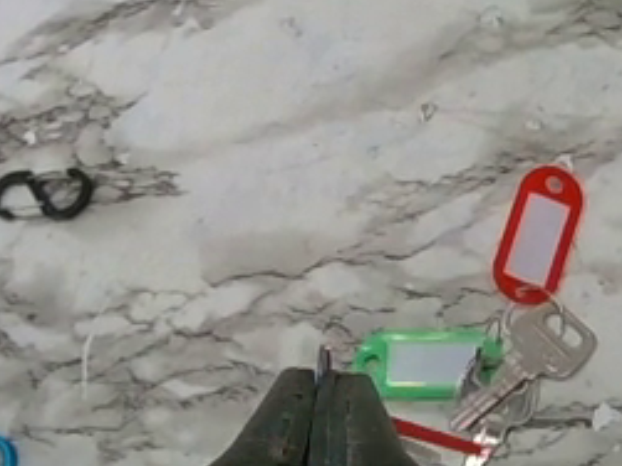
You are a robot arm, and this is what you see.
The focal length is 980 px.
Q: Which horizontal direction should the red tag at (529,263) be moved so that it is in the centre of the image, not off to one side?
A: left
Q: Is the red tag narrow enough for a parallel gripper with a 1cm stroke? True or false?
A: false
